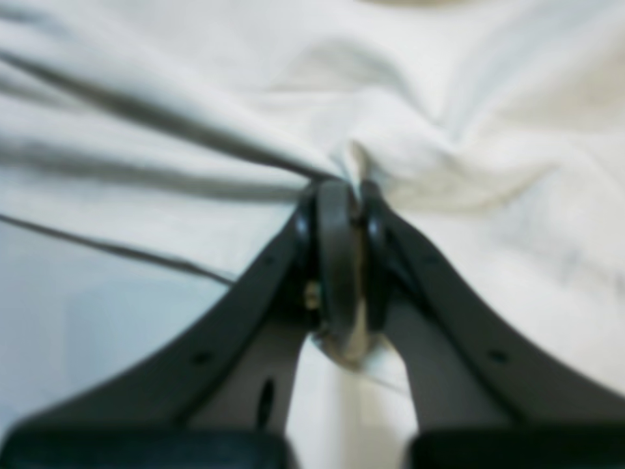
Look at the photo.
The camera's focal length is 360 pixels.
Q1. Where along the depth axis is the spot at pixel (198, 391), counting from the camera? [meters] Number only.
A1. 0.053

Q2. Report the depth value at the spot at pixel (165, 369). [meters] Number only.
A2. 0.059

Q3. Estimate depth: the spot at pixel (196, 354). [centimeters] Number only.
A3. 6.2

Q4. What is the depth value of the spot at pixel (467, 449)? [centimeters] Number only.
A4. 3.7

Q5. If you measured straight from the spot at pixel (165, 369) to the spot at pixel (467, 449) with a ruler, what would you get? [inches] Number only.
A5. 1.8

